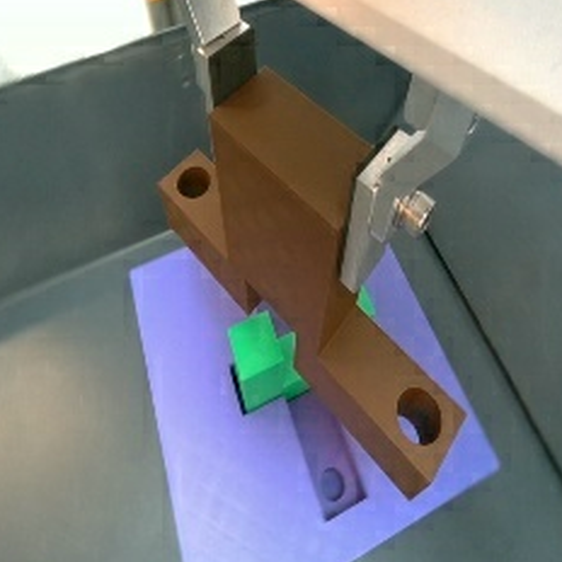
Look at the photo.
What's the z-distance of the spot at pixel (x=354, y=509) from the camera? Reply in plain English.
Answer: The spot at pixel (x=354, y=509) sits 27 cm from the camera.
Give me the range from the camera to the lavender board at (x=199, y=405). Reply in plain English.
Answer: The camera's distance to the lavender board at (x=199, y=405) comes out to 29 cm.
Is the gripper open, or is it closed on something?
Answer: The gripper is closed on a brown block.
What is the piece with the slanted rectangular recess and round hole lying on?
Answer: The dark grey surface
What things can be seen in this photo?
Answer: A brown block with two holes, a green piece, a purple-blue board, metal gripper fingers and a dark grey bin are in view.
